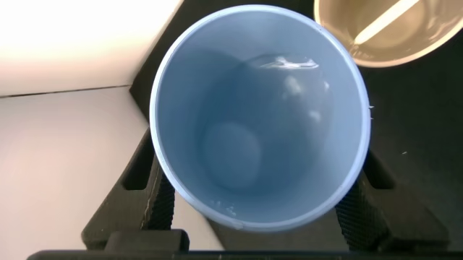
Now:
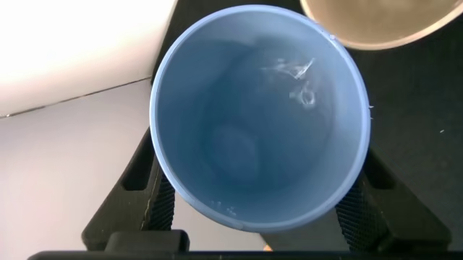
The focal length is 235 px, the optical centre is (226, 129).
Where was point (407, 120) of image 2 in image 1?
[377, 142]
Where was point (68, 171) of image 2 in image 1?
[24, 171]
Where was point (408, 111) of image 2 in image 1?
[378, 134]
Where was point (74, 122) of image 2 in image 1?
[40, 119]
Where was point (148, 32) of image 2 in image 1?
[140, 39]
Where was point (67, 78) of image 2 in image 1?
[43, 70]
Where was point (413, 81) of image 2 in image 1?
[383, 109]
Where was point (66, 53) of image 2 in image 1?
[51, 44]
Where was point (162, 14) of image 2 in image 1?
[157, 25]
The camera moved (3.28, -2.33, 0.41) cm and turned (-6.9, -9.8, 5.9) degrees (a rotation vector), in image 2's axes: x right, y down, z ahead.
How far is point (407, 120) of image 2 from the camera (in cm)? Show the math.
In image 1: (377, 142)
Lens distortion: small
With the camera's turn undone = (377, 142) rotated by (6.9, 9.8, -5.9) degrees = (442, 93)
Disparity in x = 442 − 407 = 35 px
Pixels from centre = 442 − 226 = 216 px
Depth = (focal length × move right − pixels from centre × move ahead) ÷ disparity = (235 × 3.28 − 216 × 0.41) ÷ 35 = (770.8 − 88.56) ÷ 35 = 682.24 ÷ 35 = 19.5 cm
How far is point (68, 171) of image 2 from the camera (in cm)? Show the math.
In image 1: (24, 171)
Lens distortion: small
With the camera's turn undone = (24, 171) rotated by (6.9, 9.8, -5.9) degrees = (91, 155)
Disparity in x = 91 − 68 = 23 px
Pixels from centre = 91 − 226 = -135 px
Depth = (focal length × move right − pixels from centre × move ahead) ÷ disparity = (235 × 3.28 − (-135) × 0.41) ÷ 23 = (770.8 − (-55.35)) ÷ 23 = 826.15 ÷ 23 = 35.9 cm
